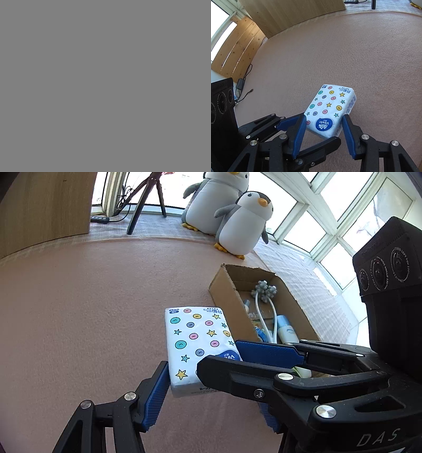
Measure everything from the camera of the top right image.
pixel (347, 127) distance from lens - 3.8 inches
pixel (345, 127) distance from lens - 4.0 inches
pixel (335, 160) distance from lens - 5.8 inches
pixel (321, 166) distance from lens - 6.0 inches
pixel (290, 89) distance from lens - 10.9 inches
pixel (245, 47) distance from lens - 22.2 inches
